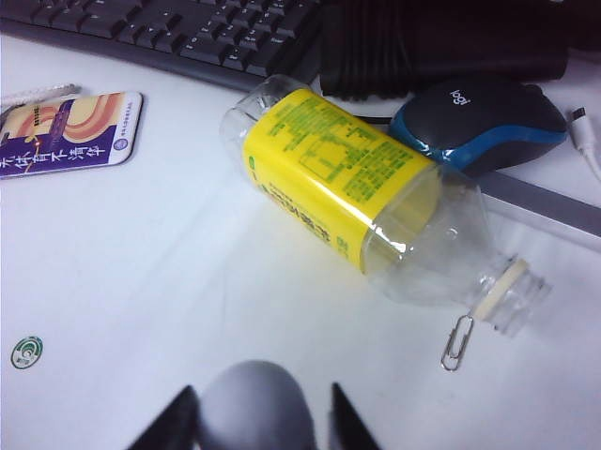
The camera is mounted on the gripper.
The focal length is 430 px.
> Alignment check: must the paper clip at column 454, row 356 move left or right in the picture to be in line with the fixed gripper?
Left
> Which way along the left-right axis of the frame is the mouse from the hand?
Right
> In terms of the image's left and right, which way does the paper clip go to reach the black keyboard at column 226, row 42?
Left
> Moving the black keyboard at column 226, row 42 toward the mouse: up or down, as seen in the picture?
Down
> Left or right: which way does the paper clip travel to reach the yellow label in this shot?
Left
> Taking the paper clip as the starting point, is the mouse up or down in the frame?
Up
